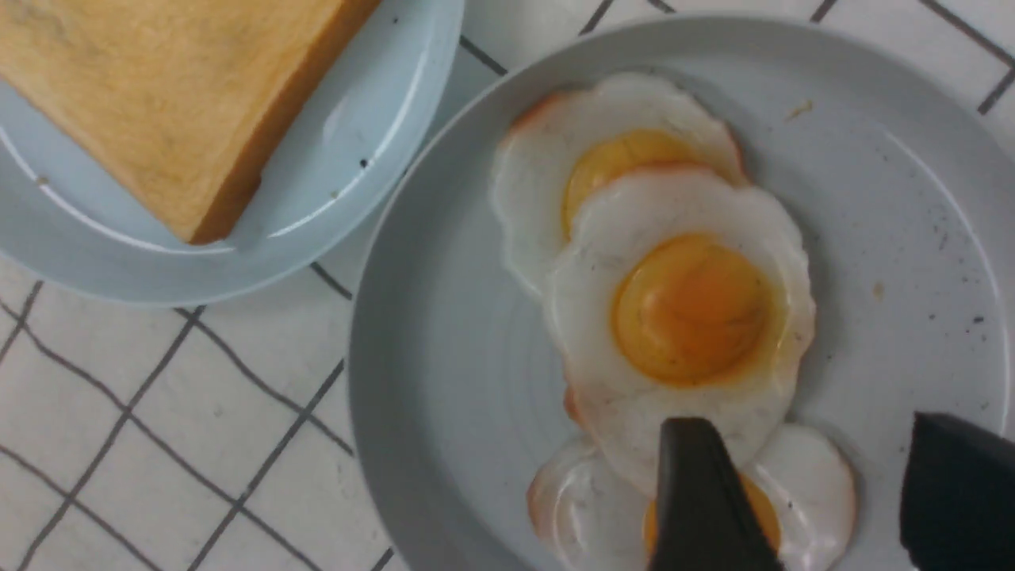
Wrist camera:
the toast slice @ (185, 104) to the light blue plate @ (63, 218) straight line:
0.063 m
